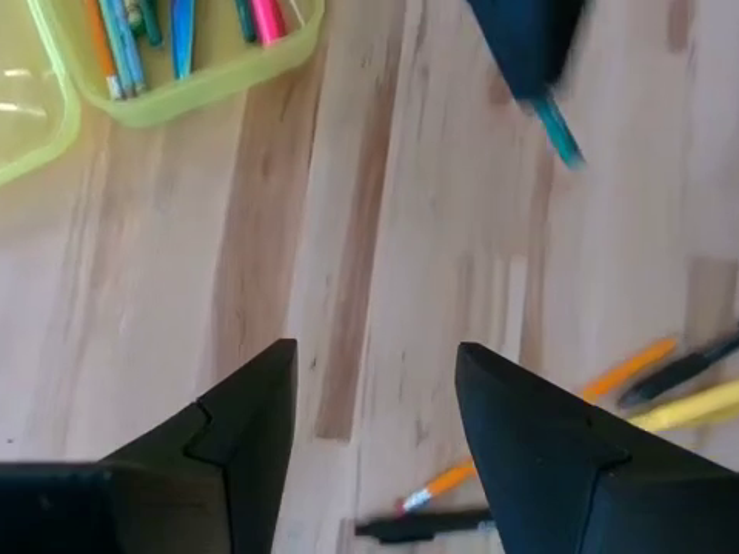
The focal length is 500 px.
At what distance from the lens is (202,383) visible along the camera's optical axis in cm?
26.8

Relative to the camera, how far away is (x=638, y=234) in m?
0.302

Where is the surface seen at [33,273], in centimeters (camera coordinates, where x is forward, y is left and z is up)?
(27.0, 19.1, 0.2)

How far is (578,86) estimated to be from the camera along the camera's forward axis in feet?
1.030

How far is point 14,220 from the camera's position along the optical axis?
273 millimetres

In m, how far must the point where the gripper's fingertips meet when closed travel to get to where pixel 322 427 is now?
0.174

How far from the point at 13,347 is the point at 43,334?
18 millimetres

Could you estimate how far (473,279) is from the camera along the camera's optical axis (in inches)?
11.41

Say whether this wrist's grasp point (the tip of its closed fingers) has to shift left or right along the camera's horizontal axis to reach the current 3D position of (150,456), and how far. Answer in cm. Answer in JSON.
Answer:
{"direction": "left", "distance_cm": 2.9}

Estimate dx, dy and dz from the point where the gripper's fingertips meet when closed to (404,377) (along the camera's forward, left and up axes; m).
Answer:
(0.168, -0.015, -0.036)

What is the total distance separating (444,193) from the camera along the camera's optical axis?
29.7 centimetres

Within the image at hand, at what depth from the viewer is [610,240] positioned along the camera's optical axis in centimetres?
30.0

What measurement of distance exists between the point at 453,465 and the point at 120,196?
241 millimetres

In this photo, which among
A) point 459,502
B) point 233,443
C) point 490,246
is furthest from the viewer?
point 490,246

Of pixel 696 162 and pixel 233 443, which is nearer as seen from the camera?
pixel 233 443

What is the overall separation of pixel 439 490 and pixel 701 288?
0.629ft

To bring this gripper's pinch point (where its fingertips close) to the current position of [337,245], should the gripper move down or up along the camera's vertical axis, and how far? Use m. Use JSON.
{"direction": "up", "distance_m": 0.038}

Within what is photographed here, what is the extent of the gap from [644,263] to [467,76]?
0.153m

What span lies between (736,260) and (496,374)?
0.952 ft

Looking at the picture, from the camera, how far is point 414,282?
28.7 centimetres

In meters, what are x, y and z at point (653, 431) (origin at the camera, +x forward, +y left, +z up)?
(0.279, -0.155, -0.084)

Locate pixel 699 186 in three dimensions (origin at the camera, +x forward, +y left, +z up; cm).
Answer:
(31.0, -19.8, 5.4)

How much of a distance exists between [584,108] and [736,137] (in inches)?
3.76

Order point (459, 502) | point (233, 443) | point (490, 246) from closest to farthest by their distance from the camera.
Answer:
point (233, 443)
point (459, 502)
point (490, 246)

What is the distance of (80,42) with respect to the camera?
283 mm

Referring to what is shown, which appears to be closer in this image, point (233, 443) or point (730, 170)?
point (233, 443)
